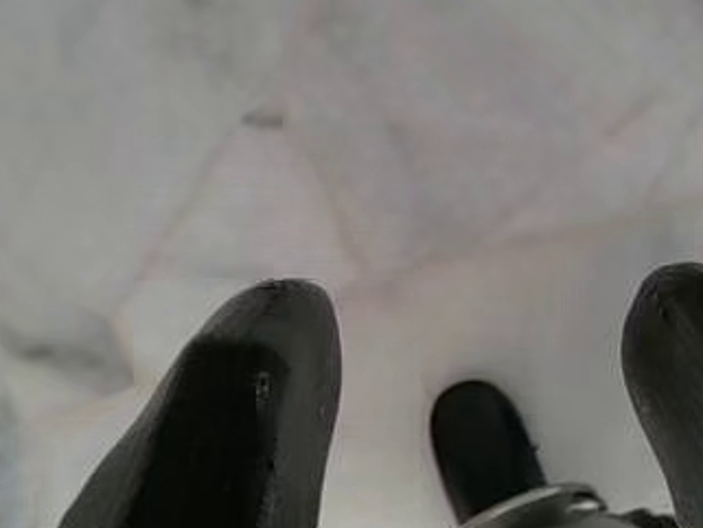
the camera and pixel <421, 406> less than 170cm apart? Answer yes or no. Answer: yes
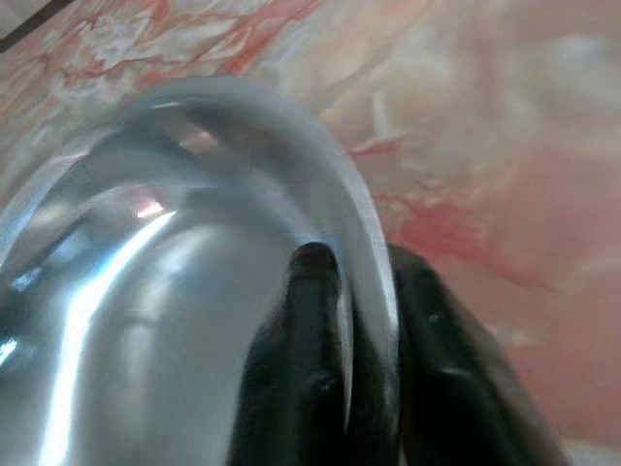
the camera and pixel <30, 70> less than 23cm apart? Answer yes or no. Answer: no
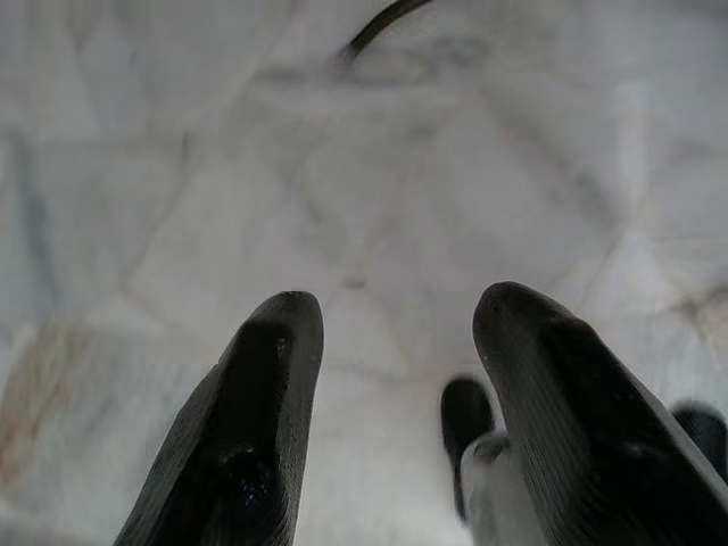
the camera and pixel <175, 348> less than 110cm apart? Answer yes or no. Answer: yes
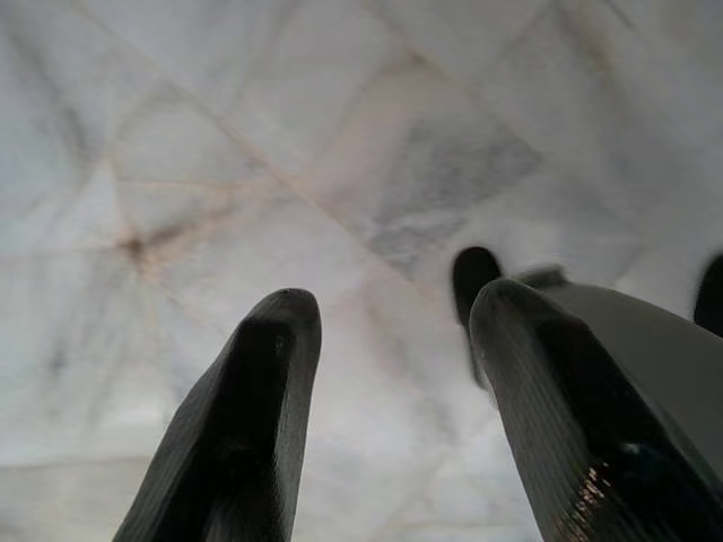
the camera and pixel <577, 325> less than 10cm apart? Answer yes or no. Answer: yes
